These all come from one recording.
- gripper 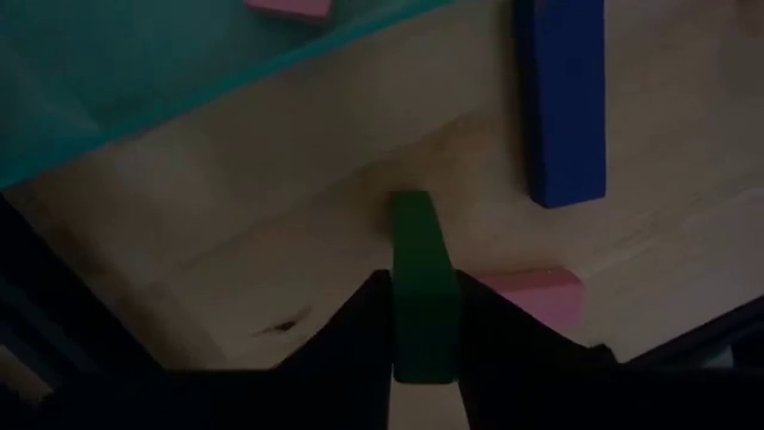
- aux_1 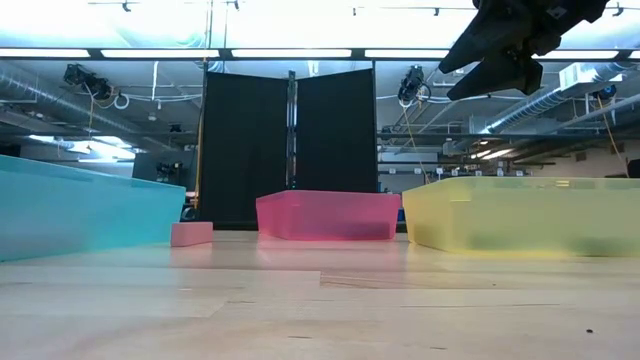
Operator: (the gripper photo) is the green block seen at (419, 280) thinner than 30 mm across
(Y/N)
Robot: Y
